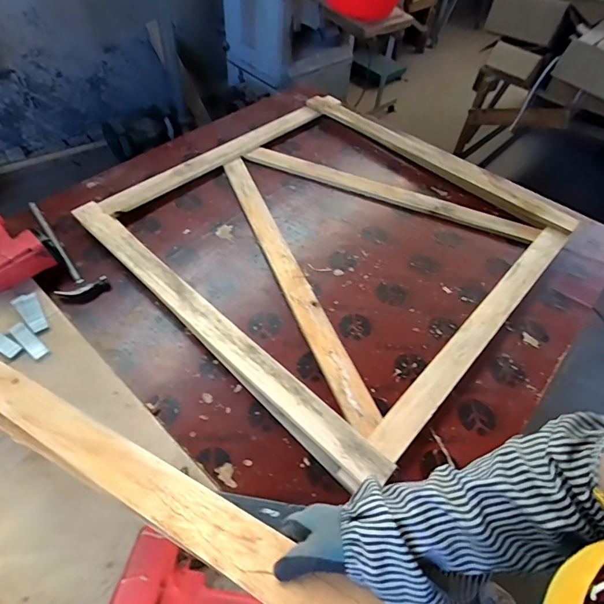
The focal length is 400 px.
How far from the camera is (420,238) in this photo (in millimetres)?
1051

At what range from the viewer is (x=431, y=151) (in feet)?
4.088

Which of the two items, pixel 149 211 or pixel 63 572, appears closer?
pixel 63 572

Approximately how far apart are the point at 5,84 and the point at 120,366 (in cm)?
209.0

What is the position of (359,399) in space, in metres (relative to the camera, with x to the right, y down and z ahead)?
(0.107, 0.183, 0.745)

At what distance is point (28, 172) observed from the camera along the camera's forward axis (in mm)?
2238

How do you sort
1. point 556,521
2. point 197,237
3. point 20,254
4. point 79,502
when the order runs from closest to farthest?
point 556,521 → point 79,502 → point 20,254 → point 197,237

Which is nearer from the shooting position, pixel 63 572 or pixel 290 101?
pixel 63 572

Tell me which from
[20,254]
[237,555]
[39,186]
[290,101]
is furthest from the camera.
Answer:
[39,186]

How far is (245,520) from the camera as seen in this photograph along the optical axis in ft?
1.504

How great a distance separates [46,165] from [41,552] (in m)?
2.300

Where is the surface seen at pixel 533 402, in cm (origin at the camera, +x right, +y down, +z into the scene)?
(45.3, 19.8, 78.1)

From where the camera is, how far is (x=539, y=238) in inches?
39.68

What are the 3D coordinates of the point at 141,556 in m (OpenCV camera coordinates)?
(-0.218, 0.346, 0.541)

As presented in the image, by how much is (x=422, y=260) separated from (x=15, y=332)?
3.022 ft

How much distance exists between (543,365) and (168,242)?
0.901m

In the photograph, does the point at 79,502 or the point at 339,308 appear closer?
the point at 79,502

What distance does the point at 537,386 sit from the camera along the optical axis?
0.798 m

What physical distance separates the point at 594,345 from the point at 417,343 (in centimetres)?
112.7

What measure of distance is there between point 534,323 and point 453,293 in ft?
0.598

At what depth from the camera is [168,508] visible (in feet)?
1.572

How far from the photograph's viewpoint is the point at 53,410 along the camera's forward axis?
0.606m

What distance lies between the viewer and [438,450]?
708mm
